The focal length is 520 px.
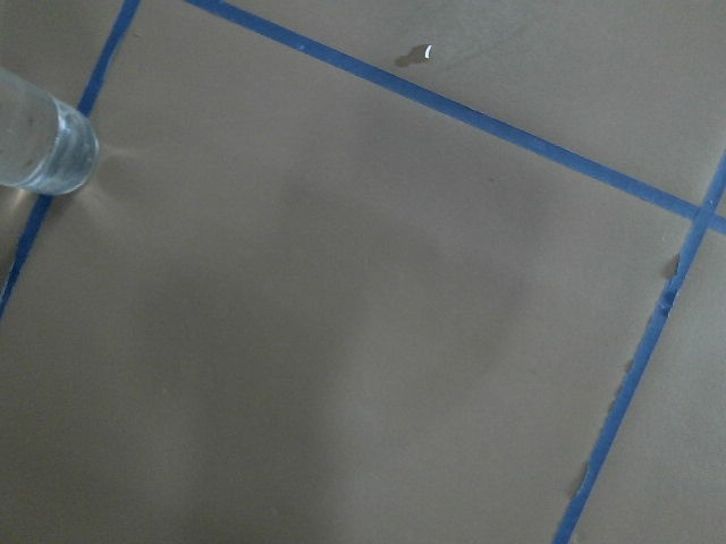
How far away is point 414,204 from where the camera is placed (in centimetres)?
34.5

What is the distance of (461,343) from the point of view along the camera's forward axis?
347 mm

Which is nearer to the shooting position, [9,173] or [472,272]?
[9,173]

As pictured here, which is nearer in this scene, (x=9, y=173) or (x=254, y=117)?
(x=9, y=173)

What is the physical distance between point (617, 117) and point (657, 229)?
79mm

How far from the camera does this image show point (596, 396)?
1.145 ft

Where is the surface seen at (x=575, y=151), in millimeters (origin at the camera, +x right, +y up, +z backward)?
(139, 79, -346)

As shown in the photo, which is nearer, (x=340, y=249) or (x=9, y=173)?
(x=9, y=173)

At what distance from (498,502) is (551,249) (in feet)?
0.56

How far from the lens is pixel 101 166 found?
0.34 m

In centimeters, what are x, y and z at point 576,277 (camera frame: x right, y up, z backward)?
(14.1, -0.5, -34.8)

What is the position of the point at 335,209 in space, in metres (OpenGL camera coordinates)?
(-0.019, 0.040, -0.344)

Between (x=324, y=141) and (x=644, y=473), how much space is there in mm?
307

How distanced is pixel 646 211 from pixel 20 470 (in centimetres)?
44.6

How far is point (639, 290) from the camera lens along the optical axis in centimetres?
34.9

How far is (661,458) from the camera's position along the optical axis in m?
0.35

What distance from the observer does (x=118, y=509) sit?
34.4cm

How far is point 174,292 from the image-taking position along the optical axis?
34.2cm

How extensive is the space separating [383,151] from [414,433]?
0.19 metres

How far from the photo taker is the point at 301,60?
34.2cm

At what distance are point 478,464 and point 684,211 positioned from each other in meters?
0.22
